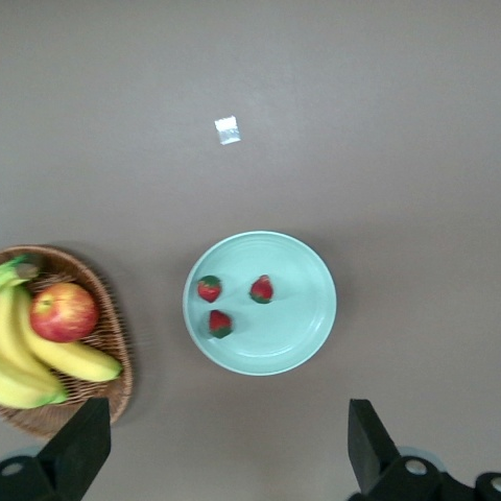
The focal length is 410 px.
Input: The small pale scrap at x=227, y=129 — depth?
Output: about 50.7 cm
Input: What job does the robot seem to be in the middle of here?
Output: Moving fruit between basket and plate
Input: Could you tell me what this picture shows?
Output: A gripper is above a grey surface with a turquoise plate of three strawberries, a wicker basket holding bananas and an apple, and a small shiny scrap.
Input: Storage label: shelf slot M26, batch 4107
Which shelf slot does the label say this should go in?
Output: M26
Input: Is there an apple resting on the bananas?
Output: Yes, a red and yellow apple is sitting with the bananas in the basket.
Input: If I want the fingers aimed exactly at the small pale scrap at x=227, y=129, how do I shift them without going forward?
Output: 2.7 cm left, 18.8 cm up
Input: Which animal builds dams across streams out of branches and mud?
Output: The beaver
